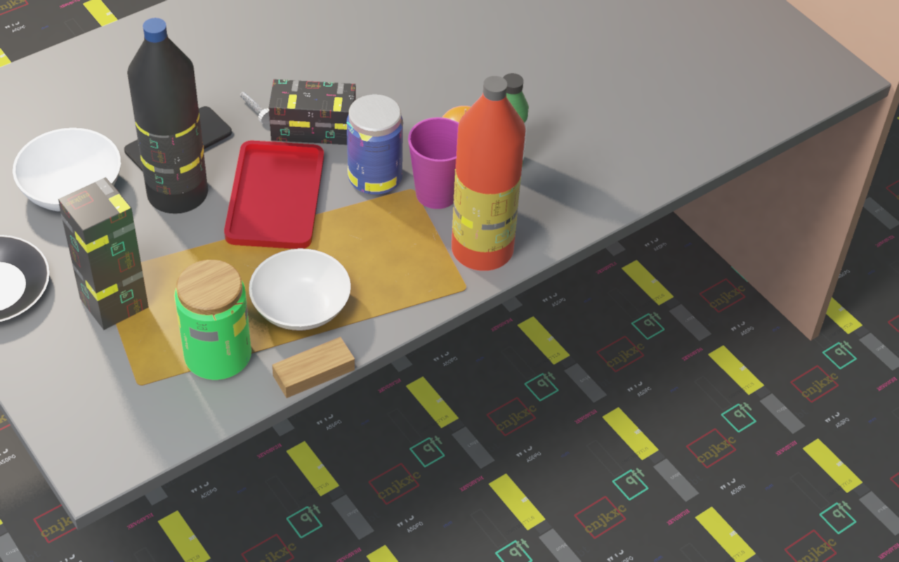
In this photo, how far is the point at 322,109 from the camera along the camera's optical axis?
2.305m

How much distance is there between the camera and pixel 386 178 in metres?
2.264

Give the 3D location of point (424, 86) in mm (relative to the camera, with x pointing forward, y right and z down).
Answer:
(2446, -38, -300)

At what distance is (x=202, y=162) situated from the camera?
2.226m

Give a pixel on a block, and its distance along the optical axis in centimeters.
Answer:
(313,367), 205.8 centimeters

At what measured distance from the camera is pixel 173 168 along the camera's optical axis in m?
2.187

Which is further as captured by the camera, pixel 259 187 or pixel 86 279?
pixel 259 187

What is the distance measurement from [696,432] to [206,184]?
1046mm

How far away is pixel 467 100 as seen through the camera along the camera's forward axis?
95.62 inches

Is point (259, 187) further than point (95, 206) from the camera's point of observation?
Yes

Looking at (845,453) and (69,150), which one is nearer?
(69,150)

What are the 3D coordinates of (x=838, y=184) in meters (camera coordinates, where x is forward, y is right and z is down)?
(2.702, 0.663, -0.164)

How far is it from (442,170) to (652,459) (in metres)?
0.832

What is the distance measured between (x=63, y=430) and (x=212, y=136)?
0.543 meters

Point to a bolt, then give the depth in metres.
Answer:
[257, 108], 2.377 metres

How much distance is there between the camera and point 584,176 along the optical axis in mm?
2332

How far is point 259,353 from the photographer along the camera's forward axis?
2100 mm

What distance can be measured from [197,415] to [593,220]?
63.8 cm

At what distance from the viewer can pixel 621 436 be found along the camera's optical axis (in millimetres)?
2815
